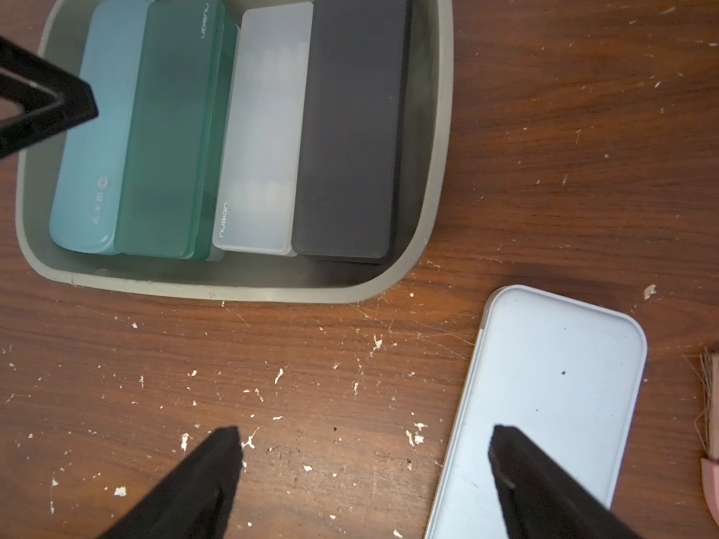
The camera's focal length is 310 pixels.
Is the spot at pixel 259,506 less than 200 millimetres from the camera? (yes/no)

No.

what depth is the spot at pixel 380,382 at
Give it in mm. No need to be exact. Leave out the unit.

244

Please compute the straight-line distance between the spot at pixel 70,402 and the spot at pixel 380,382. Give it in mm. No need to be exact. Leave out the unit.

311

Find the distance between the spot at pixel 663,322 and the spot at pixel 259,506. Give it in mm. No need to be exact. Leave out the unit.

321

